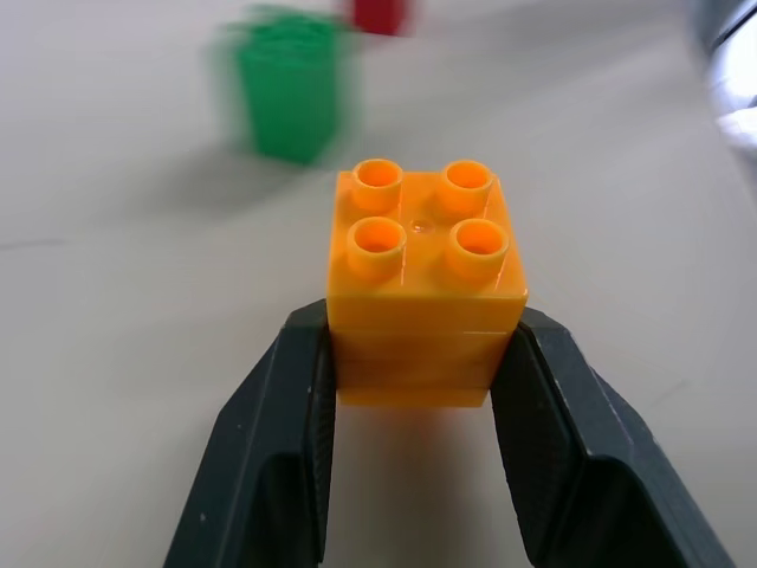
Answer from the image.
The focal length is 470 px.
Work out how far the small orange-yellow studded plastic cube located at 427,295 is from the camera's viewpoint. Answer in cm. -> Approx. 7.4 cm.
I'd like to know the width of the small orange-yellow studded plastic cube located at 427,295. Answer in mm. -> Approx. 32 mm.
